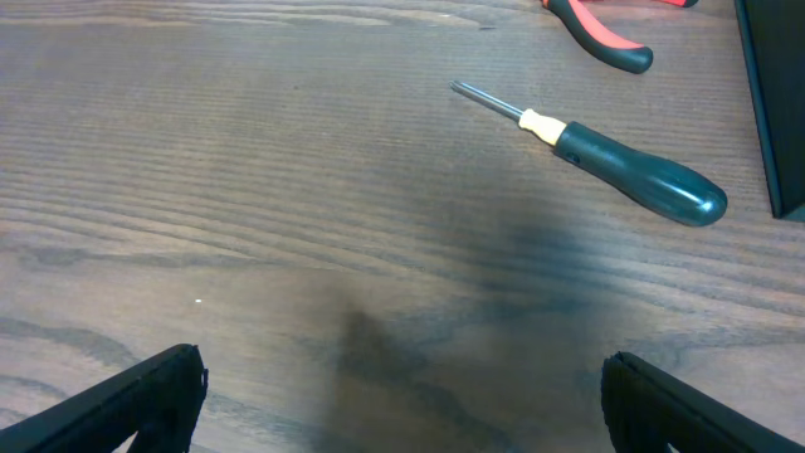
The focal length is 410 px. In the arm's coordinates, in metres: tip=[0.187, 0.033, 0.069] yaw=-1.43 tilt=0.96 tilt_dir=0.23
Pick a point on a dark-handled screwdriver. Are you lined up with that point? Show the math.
Dark-handled screwdriver: at (658, 181)
Where the gripper would land if lowered vertically: (428, 405)
Offset right in the picture ≈ 0.106 m
Offset up in the picture ≈ 0.089 m
Picture right, in the arm's axes = (cos(yaw), sin(yaw)) = (cos(-1.43), sin(-1.43)) = (0.140, -0.990)
Picture up, in the arm's axes = (-sin(yaw), cos(yaw)) = (0.990, 0.140)
Move = offset right × picture right + offset up × picture up = 0.106 × (0.140, -0.990) + 0.089 × (0.990, 0.140) = (0.103, -0.092) m
New position = tip + move = (0.187, 0.033) + (0.103, -0.092) = (0.290, -0.059) m
Distance to move = √(0.103² + (-0.092)²) = 0.138 m
Lined up (within 0.02 m)? 0.138 ≥ 0.02, so no
